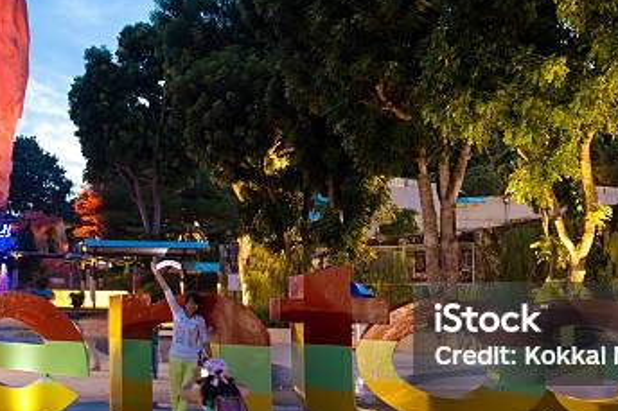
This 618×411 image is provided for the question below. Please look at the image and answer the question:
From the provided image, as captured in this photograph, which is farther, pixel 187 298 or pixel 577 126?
pixel 577 126

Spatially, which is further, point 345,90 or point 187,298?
point 345,90

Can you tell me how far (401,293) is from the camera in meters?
29.2

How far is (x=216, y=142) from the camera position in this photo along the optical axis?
28.8 meters

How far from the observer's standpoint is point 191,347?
33.9 feet

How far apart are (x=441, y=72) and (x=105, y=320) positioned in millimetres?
24124

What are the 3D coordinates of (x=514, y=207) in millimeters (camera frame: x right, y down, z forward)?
(10279, 92, 47318)

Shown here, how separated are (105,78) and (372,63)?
3277 centimetres

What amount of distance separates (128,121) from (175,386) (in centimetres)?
3987

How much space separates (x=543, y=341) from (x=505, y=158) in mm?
10484

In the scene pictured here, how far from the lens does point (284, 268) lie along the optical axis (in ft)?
104

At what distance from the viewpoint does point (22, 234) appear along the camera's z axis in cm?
5656

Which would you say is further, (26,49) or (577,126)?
(26,49)

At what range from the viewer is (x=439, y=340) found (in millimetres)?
22431

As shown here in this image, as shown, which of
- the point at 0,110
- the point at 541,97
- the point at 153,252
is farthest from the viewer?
the point at 0,110

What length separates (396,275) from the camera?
33.6 m

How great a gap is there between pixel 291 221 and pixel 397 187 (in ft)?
60.6

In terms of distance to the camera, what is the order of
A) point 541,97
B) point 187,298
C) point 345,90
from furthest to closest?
point 345,90 → point 541,97 → point 187,298

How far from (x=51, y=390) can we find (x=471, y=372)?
32.8 feet

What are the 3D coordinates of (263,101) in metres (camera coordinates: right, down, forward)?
(-1.33, -3.03, 27.59)

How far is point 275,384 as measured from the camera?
17.5 m

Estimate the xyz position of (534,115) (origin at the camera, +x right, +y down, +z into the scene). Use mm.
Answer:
(3720, -1481, 15630)

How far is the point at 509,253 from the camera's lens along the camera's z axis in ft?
111
